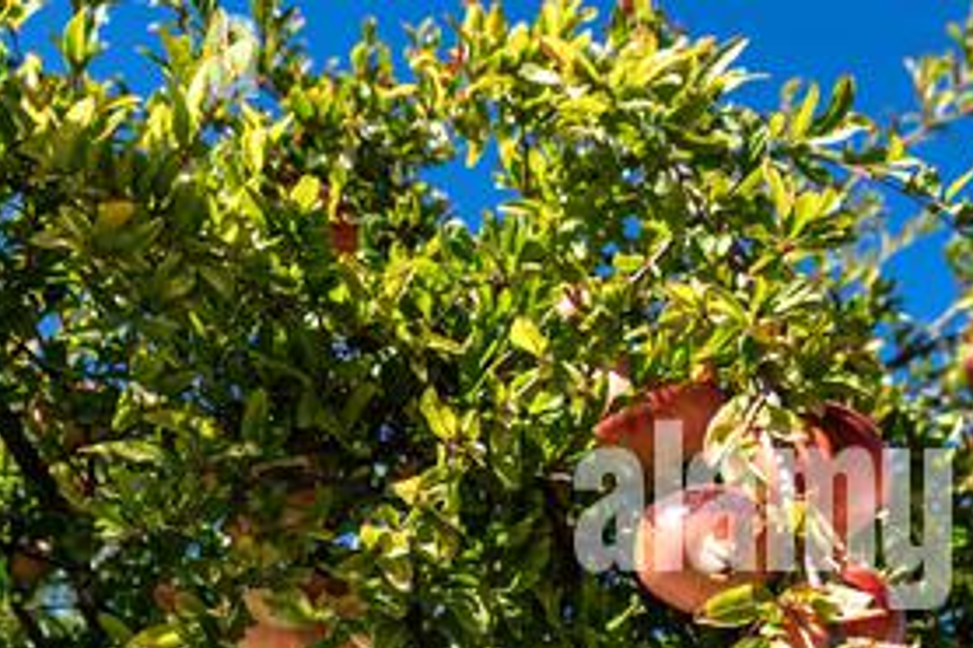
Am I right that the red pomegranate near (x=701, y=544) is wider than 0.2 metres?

No

